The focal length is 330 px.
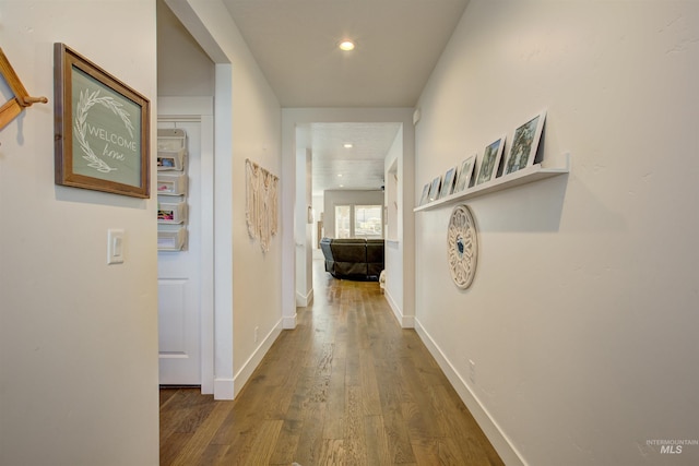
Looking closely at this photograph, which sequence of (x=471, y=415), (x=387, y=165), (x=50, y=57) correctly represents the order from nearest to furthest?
(x=50, y=57), (x=471, y=415), (x=387, y=165)

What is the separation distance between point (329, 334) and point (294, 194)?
166 cm

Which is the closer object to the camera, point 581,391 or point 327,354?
point 581,391

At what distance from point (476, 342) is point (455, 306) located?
403 mm

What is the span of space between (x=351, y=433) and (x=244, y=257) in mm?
1412

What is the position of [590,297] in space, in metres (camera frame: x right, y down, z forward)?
(0.76, 0.20, 1.04)

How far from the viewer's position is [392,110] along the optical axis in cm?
387

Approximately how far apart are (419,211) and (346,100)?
1.52 m

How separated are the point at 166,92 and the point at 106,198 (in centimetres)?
161

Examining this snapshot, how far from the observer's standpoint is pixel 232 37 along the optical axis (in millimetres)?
2262

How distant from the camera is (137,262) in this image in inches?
47.8

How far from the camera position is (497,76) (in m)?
1.71

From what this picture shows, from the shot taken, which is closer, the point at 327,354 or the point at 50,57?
the point at 50,57

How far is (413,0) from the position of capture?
2.07 meters

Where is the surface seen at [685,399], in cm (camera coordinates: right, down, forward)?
(77, 38, 75)

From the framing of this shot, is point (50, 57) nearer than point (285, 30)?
Yes

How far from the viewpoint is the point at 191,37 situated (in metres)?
2.16

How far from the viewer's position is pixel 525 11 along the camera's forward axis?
1437mm

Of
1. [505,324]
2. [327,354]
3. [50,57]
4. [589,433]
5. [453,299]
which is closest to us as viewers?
[50,57]

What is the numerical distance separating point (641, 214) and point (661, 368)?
38 cm

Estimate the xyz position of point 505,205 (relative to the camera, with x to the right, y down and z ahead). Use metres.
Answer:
(0.76, -0.13, 1.60)

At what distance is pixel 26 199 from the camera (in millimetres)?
815

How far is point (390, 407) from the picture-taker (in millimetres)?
2117
